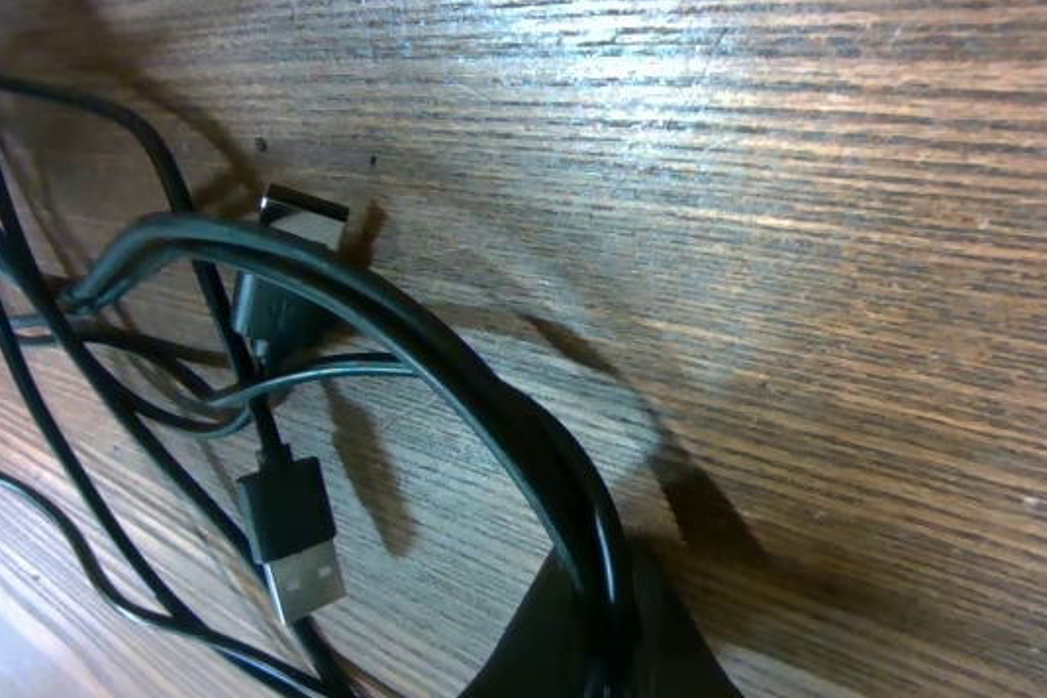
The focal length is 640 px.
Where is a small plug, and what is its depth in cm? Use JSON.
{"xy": [283, 495], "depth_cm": 11.8}
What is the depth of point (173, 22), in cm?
11.2
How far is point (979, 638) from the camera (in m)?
0.074
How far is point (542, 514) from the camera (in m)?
0.080
